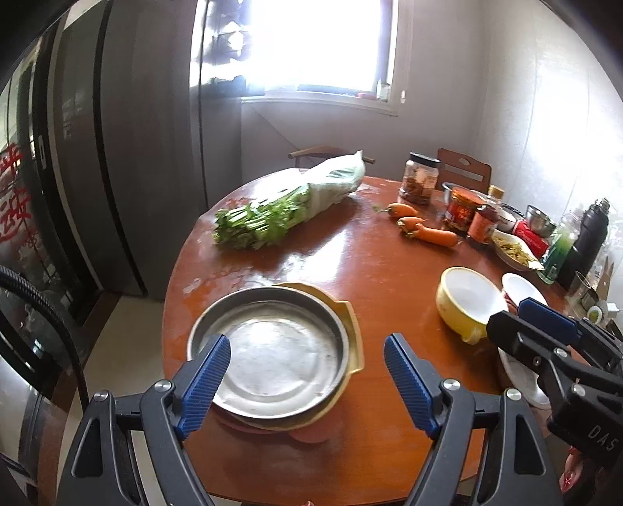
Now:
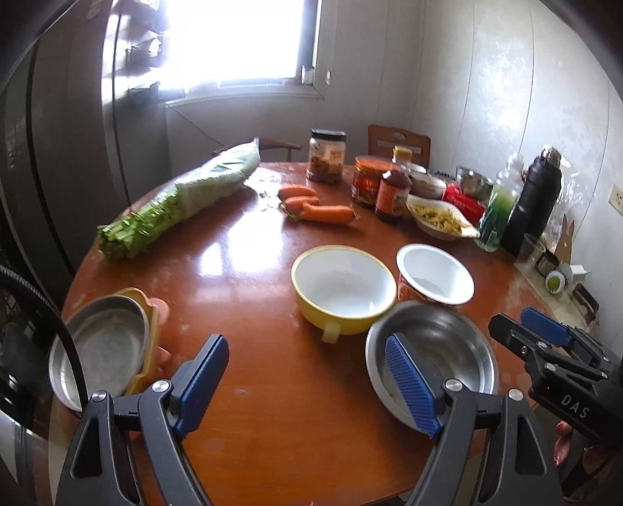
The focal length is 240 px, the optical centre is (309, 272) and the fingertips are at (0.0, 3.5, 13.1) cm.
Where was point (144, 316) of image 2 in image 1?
[330, 311]
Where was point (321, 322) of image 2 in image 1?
[467, 327]
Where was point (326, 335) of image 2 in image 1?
[471, 337]
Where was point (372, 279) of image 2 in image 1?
[486, 297]
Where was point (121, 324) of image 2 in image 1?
[281, 316]
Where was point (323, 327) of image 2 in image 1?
[467, 331]
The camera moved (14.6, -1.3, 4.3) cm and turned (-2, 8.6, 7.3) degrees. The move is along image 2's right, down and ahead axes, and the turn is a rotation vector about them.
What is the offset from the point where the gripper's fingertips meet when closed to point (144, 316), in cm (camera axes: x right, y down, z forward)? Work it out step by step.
Match in image 1: (330, 311)
Lens distortion: too large to triangulate
Depth: about 18.2 cm
Right of the camera: about -15.4 cm
Down from the camera: about 4.1 cm
Offset = (right, down, depth) - fingertips = (-15.4, 4.1, 18.2) - (0.0, 3.5, 13.1) = (-15.4, 0.6, 5.1) cm
Between the fingers? no
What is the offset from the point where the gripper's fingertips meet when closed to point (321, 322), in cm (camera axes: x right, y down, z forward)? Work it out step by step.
Match in image 1: (467, 327)
Lens distortion: too large to triangulate
Depth: about 22.3 cm
Right of the camera: about 1.1 cm
Down from the camera: about 4.8 cm
Offset = (right, down, depth) - fingertips = (1.1, 4.8, 22.3) - (0.0, 3.5, 13.1) = (1.1, 1.3, 9.2) cm
Between the fingers? no
